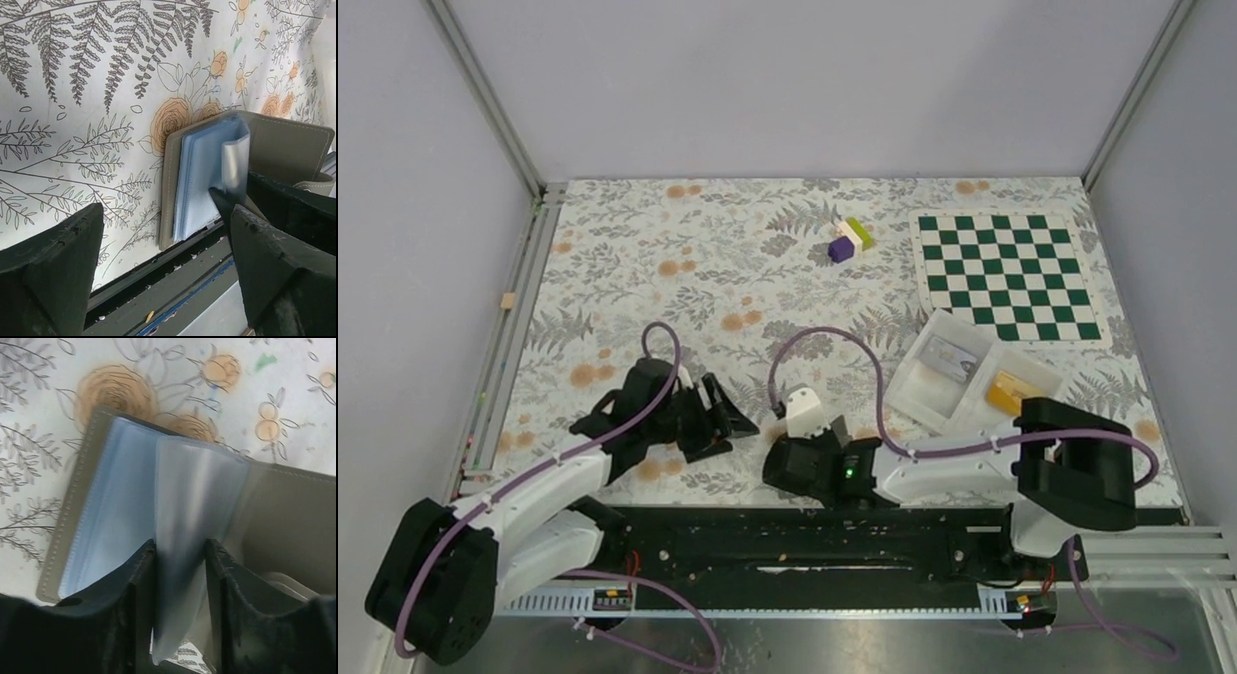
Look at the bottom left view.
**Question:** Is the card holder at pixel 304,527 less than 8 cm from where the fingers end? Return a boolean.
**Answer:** True

